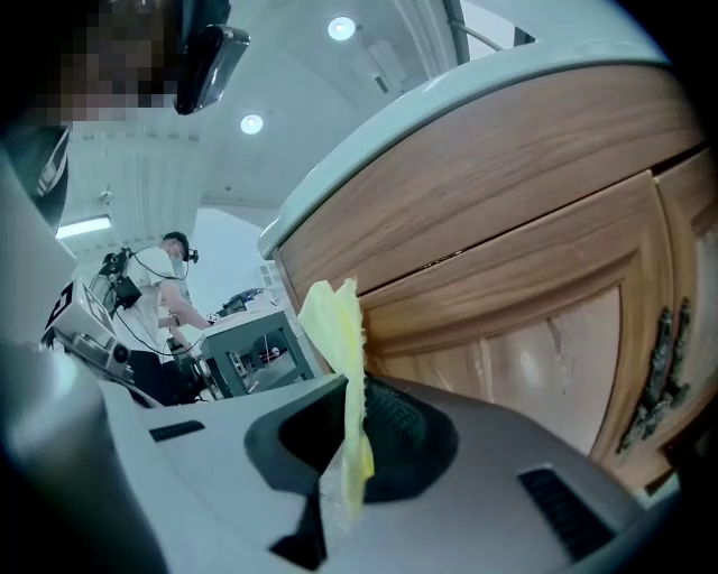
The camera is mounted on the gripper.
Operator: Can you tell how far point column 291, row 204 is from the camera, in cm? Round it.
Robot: 13 cm.
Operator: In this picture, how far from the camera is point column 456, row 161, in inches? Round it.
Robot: 3 in.
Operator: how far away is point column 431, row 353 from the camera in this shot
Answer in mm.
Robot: 104 mm.
